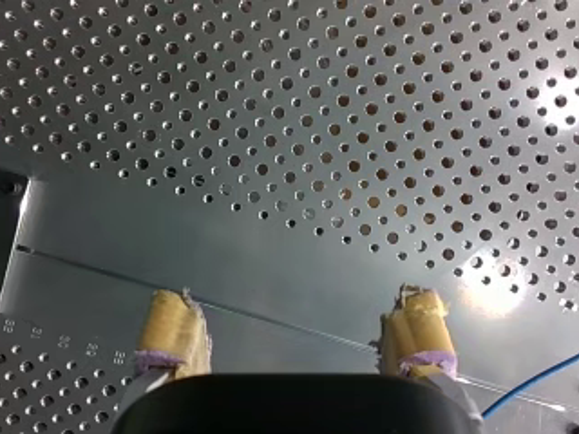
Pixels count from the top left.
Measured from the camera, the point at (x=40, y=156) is 0.38 m away.
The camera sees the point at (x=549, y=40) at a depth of 0.38 m.
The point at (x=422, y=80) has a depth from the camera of 0.38 m.
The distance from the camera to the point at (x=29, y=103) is 0.38 m.
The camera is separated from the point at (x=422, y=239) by 0.38 m.
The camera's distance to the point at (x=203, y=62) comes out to 0.38 m.
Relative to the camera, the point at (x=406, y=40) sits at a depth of 0.38 m.
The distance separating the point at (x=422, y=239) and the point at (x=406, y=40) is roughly 0.14 m.
